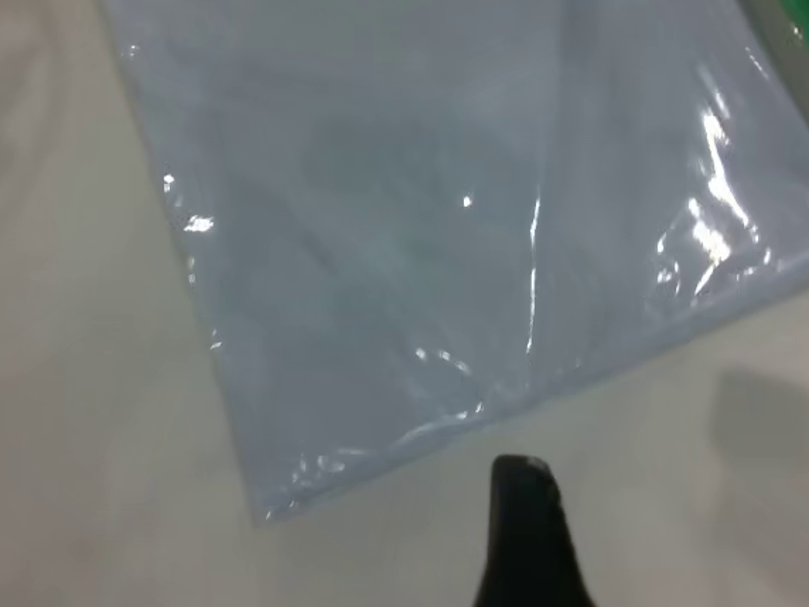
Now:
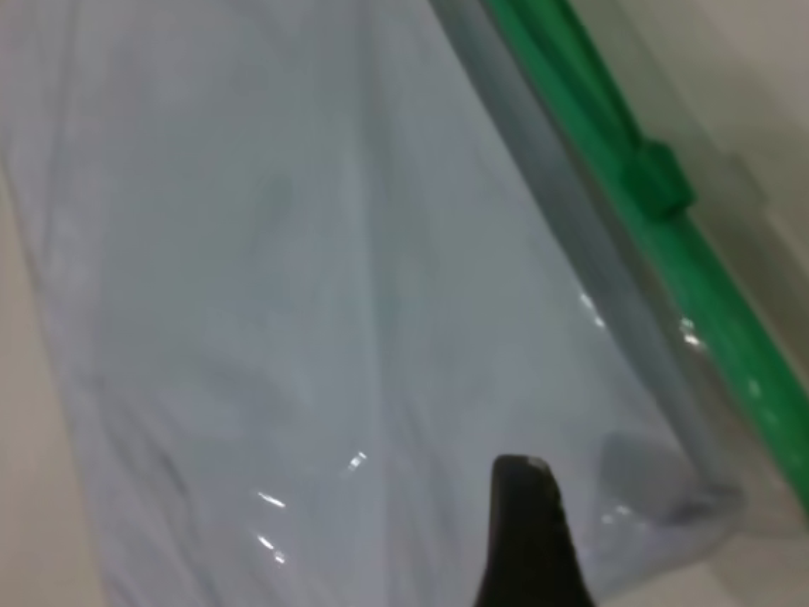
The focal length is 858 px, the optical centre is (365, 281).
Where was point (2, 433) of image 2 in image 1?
[59, 245]
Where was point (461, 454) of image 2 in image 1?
[608, 247]
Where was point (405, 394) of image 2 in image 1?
[560, 205]
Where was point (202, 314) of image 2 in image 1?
[345, 142]
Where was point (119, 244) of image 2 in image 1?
[244, 77]
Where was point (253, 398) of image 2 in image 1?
[398, 210]
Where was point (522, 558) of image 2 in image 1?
on the gripper
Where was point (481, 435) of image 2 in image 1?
[628, 233]
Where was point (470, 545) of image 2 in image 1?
[608, 310]
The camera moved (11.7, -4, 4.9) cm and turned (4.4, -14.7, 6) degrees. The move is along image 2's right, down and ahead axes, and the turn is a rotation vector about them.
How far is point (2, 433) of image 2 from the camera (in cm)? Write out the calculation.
In image 1: (59, 245)
Lens distortion: small
Without the rotation = (59, 245) rotated by (-4.4, 14.7, -6) degrees = (292, 331)
Shift in x = 292 - 2 = 290 px
Pixels from centre = 292 - 365 = -73 px
Depth = (focal length · move right - pixels from centre · move ahead) / shift = (858 · 11.7 - (-73) · 4.9) / 290 = (10038.6 - (-357.7)) / 290 = 10396.3 / 290 = 35.8 cm
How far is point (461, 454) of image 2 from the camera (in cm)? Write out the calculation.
In image 1: (608, 247)
Lens distortion: small
Without the rotation = (608, 247) rotated by (-4.4, 14.7, -6) degrees = (868, 272)
Shift in x = 868 - 461 = 407 px
Pixels from centre = 868 - 365 = 503 px
Depth = (focal length · move right - pixels from centre · move ahead) / shift = (858 · 11.7 - 503 · 4.9) / 407 = (10038.6 - 2464.7) / 407 = 7573.9 / 407 = 18.6 cm
